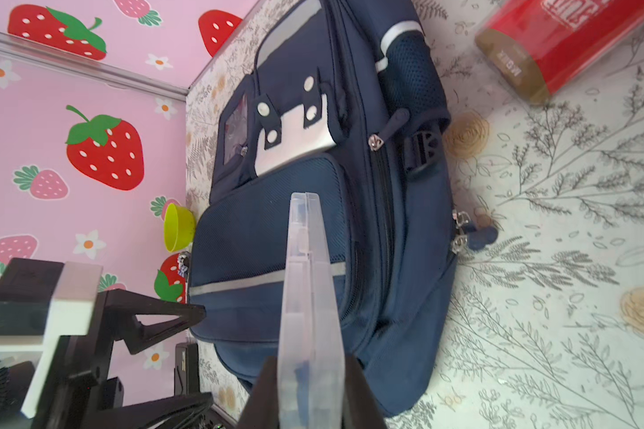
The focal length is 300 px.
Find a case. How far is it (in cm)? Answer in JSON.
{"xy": [306, 289], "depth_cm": 9.8}
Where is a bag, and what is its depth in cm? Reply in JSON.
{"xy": [250, 229], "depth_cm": 31.7}
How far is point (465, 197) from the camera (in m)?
0.262
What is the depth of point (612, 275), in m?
0.191
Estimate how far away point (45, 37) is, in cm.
66.9
